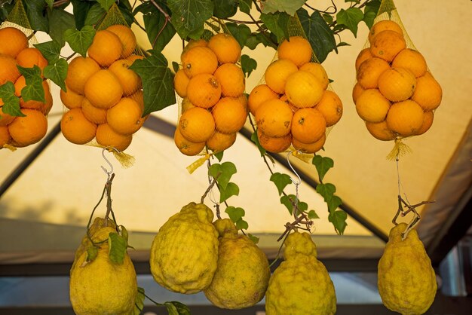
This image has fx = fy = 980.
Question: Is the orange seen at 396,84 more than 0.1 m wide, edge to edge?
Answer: No.

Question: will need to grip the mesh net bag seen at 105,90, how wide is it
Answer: 0.16 m.

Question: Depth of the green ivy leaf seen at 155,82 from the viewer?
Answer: 1.92 m.

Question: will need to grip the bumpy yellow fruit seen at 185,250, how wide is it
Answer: 0.12 m.

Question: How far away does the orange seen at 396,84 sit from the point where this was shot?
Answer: 1.89 m.

